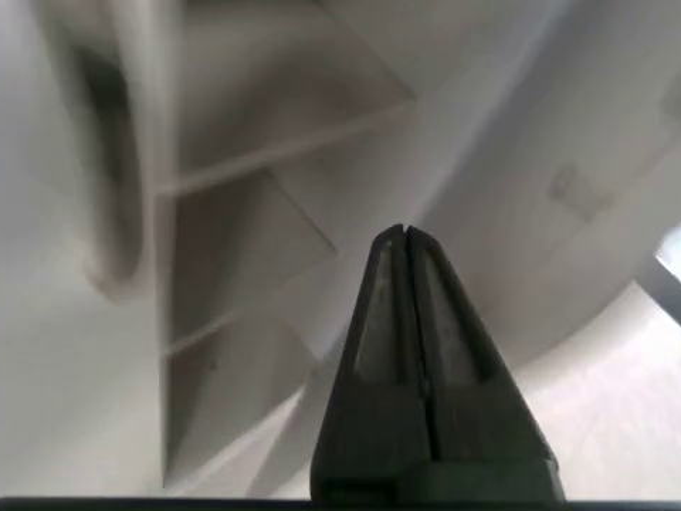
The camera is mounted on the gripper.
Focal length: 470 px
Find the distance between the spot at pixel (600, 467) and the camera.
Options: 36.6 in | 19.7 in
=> 36.6 in
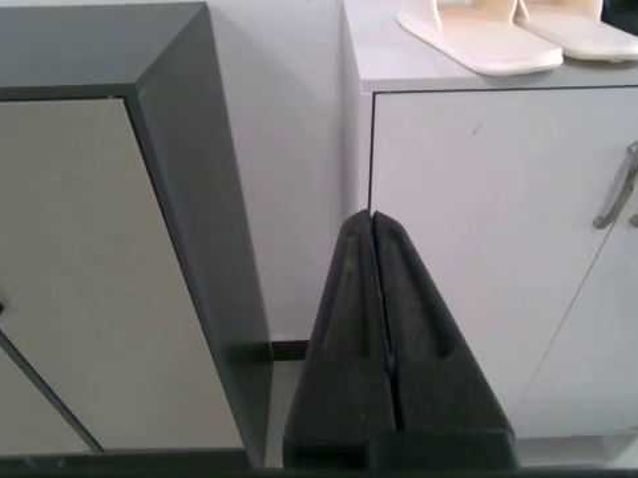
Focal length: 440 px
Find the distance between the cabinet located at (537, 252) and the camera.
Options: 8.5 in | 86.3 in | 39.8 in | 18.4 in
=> 18.4 in
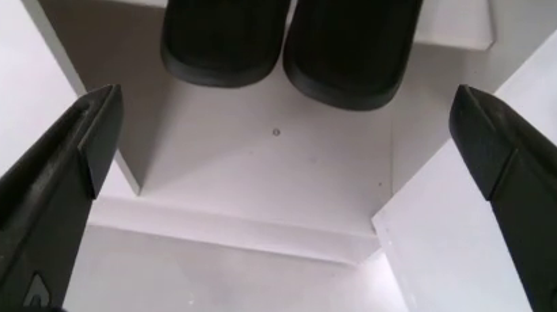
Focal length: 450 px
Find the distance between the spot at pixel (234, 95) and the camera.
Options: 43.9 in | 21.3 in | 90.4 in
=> 21.3 in
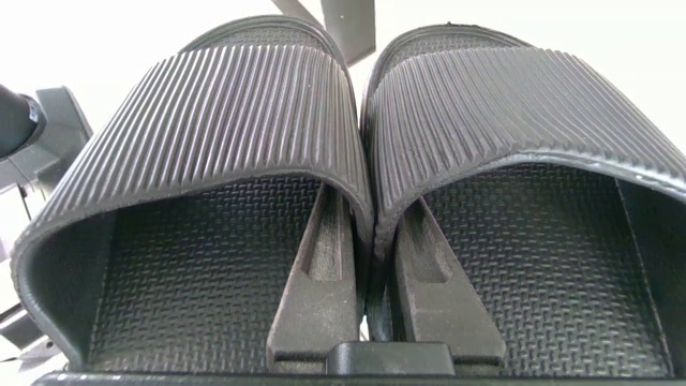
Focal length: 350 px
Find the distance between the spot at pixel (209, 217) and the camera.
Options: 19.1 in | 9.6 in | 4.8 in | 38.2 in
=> 4.8 in
